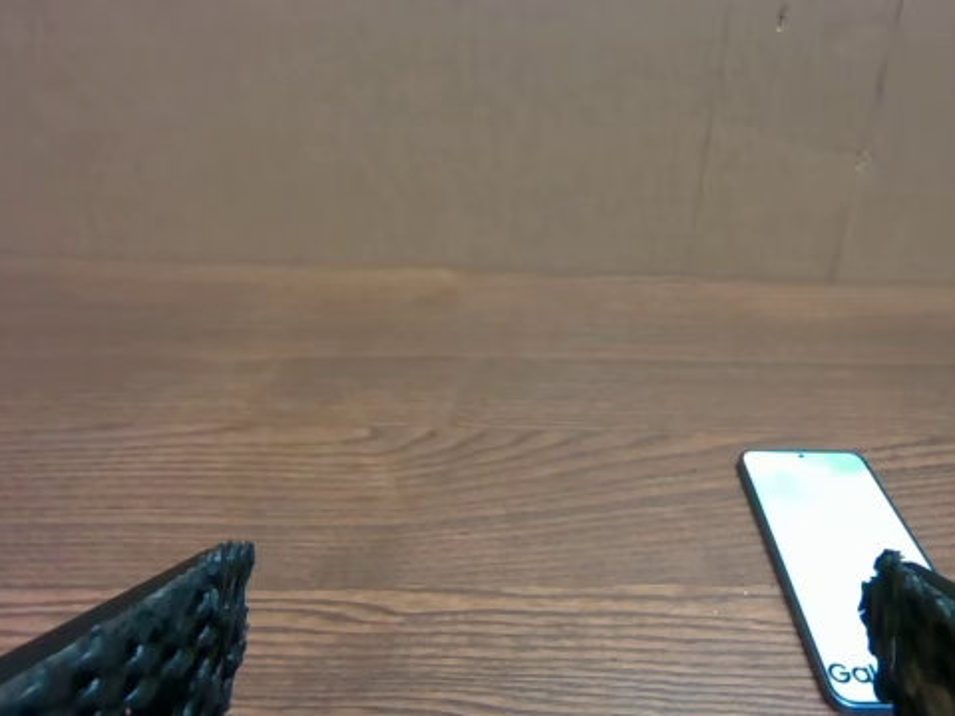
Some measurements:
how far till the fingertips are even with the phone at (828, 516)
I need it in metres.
0.197 m
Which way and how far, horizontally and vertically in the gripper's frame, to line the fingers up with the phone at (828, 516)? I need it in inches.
5.3 in right, 5.9 in down
